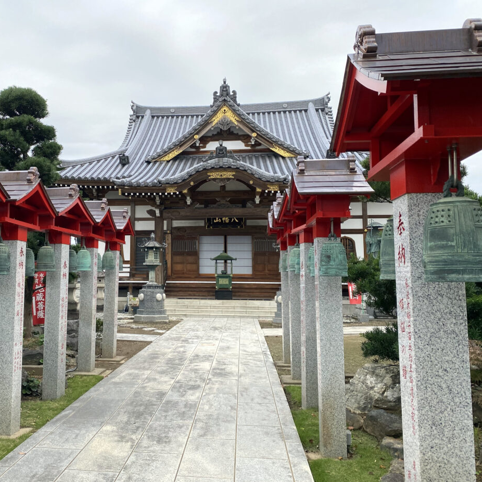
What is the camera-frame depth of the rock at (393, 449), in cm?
504.3
